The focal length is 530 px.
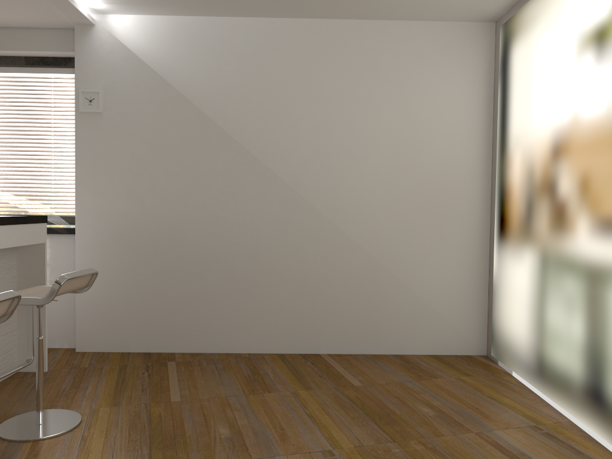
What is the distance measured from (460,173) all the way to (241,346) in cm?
231

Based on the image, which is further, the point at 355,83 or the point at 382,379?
the point at 355,83

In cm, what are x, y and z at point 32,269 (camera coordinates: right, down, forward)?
(-197, 29, 381)

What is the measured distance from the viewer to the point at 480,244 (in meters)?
4.41

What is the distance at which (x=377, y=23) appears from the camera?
4.32 metres

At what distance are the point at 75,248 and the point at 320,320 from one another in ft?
6.87

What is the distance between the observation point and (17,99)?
12759 millimetres

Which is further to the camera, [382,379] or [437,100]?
[437,100]

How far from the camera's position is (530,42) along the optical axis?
11.9 feet

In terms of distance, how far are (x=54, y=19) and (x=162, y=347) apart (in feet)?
9.04

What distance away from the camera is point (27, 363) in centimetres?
305

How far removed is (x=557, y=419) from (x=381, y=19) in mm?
3180

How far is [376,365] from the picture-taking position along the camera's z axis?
4113 millimetres

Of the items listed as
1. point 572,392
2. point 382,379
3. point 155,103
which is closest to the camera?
point 572,392

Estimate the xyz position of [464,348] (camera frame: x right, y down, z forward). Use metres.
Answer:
(1.32, 1.00, 4.43)

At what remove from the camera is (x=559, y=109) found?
3.22 m

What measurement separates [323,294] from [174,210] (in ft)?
4.61

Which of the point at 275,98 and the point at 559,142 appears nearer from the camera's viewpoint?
the point at 559,142

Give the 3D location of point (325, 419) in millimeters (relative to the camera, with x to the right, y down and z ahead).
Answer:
(111, 1091, 3038)

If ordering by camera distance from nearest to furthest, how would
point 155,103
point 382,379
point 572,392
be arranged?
point 572,392
point 382,379
point 155,103

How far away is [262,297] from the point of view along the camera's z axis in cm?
439

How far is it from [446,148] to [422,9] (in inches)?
43.3

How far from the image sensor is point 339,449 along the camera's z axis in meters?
2.66
